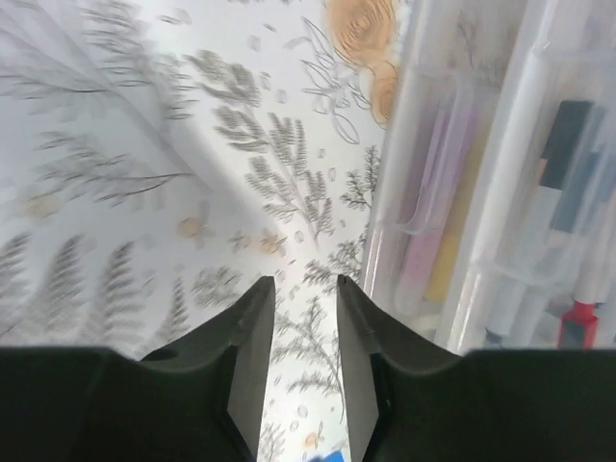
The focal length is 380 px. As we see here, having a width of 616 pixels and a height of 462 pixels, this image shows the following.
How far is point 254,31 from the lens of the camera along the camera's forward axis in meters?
0.159

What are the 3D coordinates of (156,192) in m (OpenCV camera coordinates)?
(-0.065, -0.019, 0.162)

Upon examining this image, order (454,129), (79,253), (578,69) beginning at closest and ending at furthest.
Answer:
1. (578,69)
2. (79,253)
3. (454,129)

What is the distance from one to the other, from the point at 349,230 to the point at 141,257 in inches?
4.34

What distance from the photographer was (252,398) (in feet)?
0.301

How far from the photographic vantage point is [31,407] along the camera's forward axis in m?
0.031

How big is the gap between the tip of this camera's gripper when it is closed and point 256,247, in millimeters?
52

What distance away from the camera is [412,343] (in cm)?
8.0

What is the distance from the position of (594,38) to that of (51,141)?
197 millimetres

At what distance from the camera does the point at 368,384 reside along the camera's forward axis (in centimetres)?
6.9

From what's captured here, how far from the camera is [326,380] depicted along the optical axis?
0.248 metres

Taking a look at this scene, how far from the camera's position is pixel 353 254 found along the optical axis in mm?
223

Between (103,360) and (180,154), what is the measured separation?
14.1 cm

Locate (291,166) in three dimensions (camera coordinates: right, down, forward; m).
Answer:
(-0.008, -0.034, 0.187)

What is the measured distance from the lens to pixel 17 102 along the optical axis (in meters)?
0.131

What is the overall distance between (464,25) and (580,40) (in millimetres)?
86

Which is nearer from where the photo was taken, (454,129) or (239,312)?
(239,312)

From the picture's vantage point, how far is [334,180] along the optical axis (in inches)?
7.90

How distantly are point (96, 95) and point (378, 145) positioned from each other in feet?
0.443

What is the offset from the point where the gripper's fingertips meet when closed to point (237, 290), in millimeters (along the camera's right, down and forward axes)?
(-35, 9, 46)

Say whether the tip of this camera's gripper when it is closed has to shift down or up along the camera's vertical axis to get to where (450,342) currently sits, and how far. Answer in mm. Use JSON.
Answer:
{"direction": "down", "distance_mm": 29}

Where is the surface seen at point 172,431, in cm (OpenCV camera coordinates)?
(-1.8, 2.6, 4.9)

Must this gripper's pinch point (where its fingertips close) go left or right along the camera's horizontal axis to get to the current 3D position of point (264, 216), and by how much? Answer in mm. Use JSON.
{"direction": "left", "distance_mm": 21}

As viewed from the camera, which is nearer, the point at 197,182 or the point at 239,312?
the point at 239,312

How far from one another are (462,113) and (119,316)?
19.3cm

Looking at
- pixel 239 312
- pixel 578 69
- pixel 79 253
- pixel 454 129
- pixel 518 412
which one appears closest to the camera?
pixel 518 412
